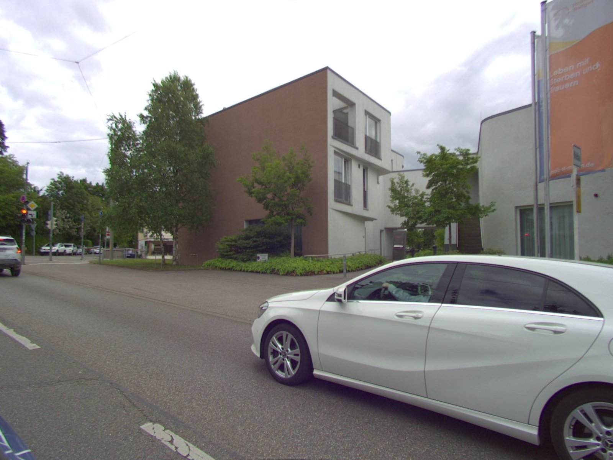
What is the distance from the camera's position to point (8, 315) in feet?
23.6

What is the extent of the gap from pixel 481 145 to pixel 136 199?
17.4 meters

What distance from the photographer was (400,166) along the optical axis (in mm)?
36533

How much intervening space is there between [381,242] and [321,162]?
15.4 metres

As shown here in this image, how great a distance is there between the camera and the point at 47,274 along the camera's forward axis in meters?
17.2

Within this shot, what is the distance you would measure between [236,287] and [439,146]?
10369mm

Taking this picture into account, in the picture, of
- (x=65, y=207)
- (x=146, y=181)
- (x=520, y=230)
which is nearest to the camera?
(x=520, y=230)

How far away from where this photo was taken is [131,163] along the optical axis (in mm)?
19115

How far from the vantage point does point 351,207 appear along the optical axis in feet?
70.0

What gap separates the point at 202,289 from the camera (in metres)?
12.9

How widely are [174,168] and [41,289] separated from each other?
1196 cm

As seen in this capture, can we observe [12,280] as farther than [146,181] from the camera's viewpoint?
No

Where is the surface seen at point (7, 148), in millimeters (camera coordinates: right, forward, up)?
(-50438, 62786, 13250)

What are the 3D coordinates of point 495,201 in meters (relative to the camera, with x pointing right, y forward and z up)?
(8.65, 17.75, 1.27)

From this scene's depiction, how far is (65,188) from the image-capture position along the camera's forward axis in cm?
5527

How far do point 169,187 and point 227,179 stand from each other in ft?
12.4

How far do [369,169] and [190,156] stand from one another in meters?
10.8

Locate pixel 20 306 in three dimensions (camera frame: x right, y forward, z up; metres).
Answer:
(-6.29, 8.23, -1.65)

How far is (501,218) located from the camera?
1751cm

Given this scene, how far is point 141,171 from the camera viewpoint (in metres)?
19.6

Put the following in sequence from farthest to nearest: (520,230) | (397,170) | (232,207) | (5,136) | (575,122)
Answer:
1. (5,136)
2. (397,170)
3. (232,207)
4. (520,230)
5. (575,122)

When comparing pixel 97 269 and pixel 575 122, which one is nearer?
pixel 575 122

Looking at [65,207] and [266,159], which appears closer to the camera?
[266,159]
